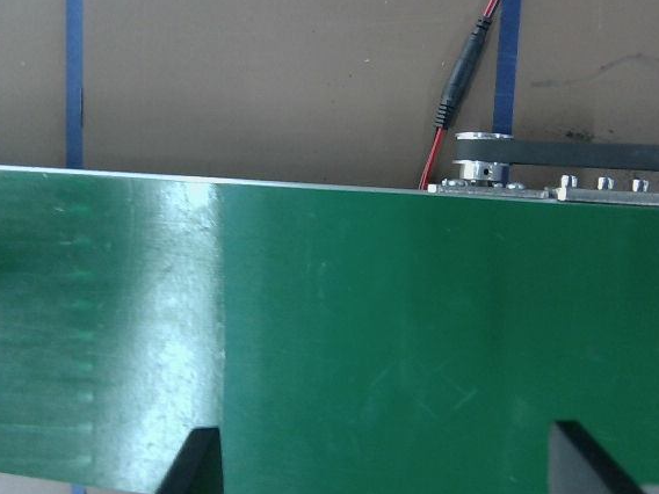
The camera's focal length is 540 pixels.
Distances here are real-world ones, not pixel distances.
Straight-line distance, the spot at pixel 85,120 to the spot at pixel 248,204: 14.3 cm.
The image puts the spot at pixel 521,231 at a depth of 22.0 cm.
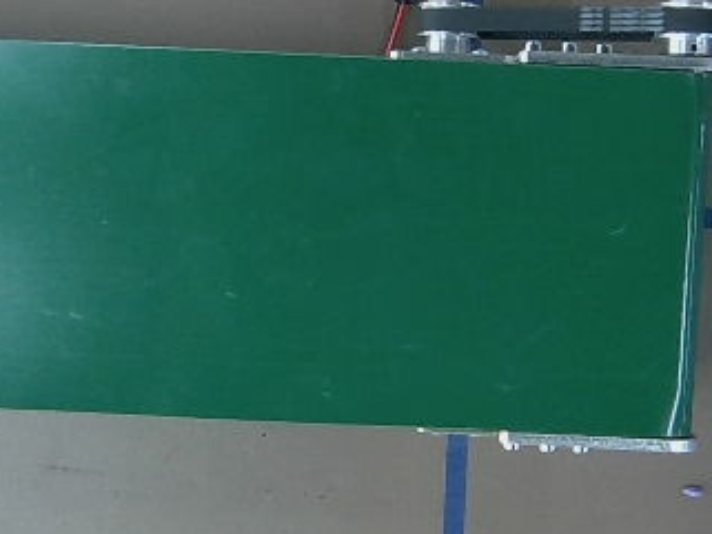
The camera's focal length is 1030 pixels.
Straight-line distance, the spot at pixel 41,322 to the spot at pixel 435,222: 16.5 cm.
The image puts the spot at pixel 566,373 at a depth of 41.8 cm.
